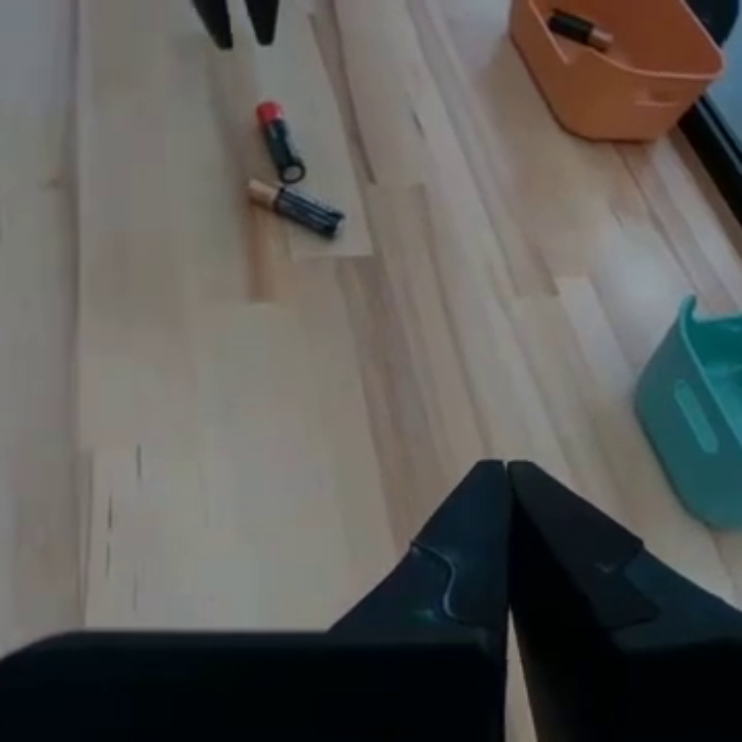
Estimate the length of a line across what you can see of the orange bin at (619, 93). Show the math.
Actual size ≈ 12.0 cm
Edges: (530, 71), (722, 71)
Size in the image = 722 - 530 = 192 px
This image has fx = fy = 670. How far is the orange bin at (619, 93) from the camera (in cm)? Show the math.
Distance = focal length · actual size / size in the image = 670 · 12.0 / 192 = 41.9 cm
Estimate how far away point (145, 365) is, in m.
0.27
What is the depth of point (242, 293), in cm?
30.3
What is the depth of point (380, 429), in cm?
28.5
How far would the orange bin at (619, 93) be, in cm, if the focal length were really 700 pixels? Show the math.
Distance = focal length · actual size / size in the image = 700 · 12.0 / 192 = 43.8 cm
